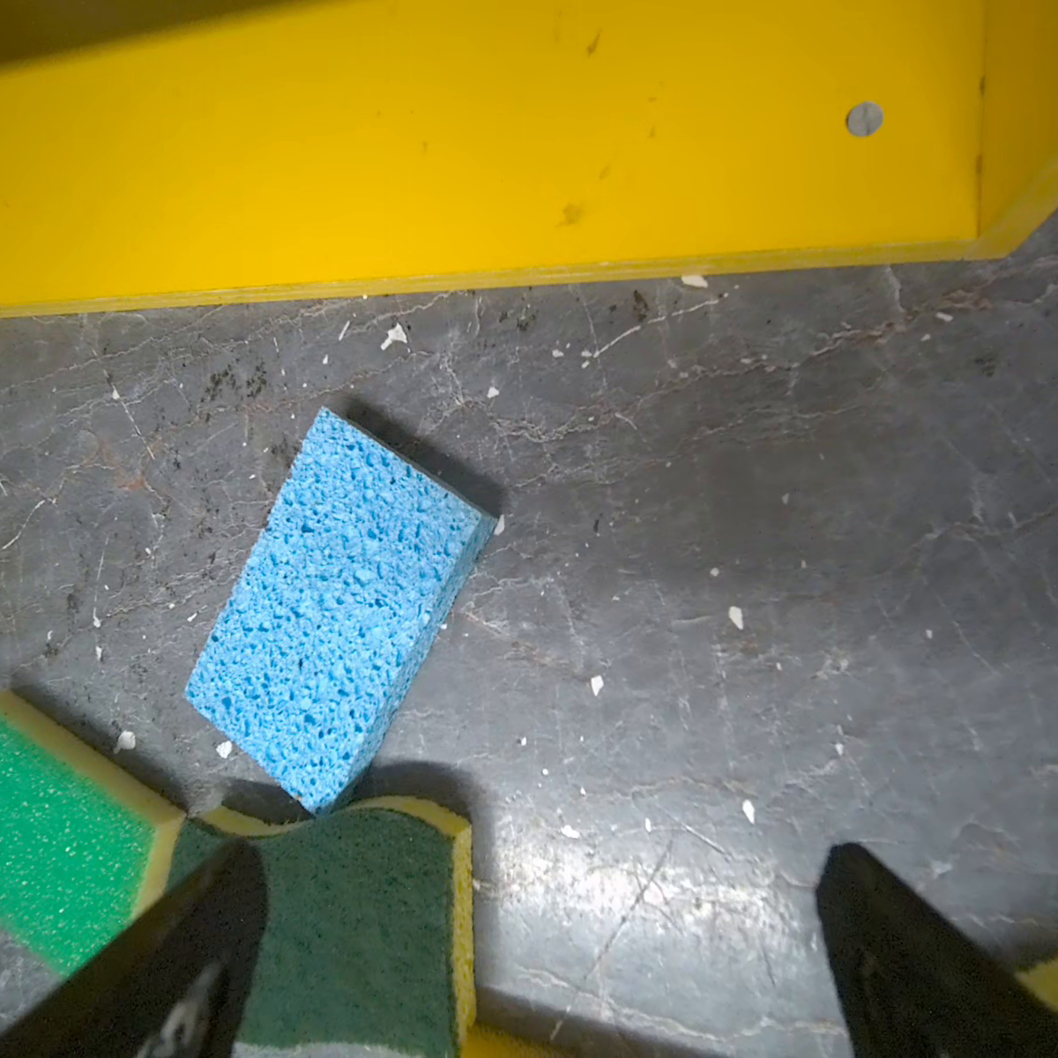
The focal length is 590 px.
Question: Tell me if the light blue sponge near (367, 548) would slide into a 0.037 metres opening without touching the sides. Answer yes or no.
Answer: no

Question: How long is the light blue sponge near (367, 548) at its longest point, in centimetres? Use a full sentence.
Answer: The estimate for the length of the light blue sponge near (367, 548) is 11.9 centimetres.

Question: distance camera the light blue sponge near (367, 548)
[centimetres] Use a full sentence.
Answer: From the lens, the light blue sponge near (367, 548) is about 21.3 centimetres away.

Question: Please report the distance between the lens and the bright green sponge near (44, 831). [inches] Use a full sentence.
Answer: Seen from the camera, the bright green sponge near (44, 831) lies at a depth of 9.4 inches.

